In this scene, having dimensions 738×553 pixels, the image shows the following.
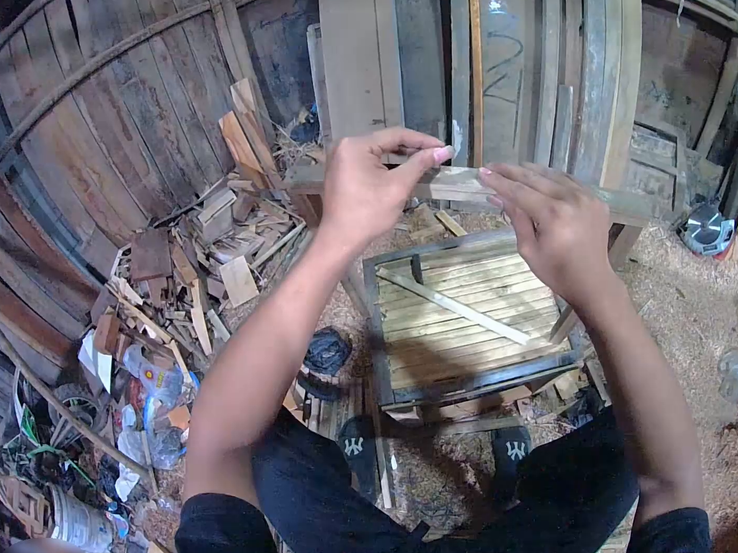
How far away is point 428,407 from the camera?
807 millimetres

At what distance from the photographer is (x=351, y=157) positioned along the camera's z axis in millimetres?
235

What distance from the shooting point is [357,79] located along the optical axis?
107.8 cm

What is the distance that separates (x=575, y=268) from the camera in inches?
8.56

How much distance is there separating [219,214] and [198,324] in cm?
49.1

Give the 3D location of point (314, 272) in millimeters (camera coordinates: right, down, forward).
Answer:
(-45, -3, 262)

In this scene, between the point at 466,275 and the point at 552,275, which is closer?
the point at 552,275

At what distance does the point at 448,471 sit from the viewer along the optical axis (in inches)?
27.82

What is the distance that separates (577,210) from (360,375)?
2.796 feet

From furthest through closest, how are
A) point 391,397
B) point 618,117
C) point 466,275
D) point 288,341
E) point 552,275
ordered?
point 618,117, point 466,275, point 391,397, point 288,341, point 552,275

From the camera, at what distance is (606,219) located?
0.218 m

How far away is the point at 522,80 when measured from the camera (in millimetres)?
855

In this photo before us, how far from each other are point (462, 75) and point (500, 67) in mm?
147

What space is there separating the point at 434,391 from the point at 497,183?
16.23 inches

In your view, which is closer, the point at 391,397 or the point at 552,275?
the point at 552,275

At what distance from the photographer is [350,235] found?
25.2 centimetres

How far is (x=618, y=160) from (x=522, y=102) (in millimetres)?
427

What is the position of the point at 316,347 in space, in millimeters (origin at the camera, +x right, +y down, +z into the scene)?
(-173, 227, 1019)

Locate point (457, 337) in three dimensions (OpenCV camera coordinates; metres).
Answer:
(0.167, 0.117, 0.586)

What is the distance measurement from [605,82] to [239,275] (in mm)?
1577

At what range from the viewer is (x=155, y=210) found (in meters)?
1.425

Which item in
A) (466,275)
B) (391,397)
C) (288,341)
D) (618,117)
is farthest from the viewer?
(618,117)
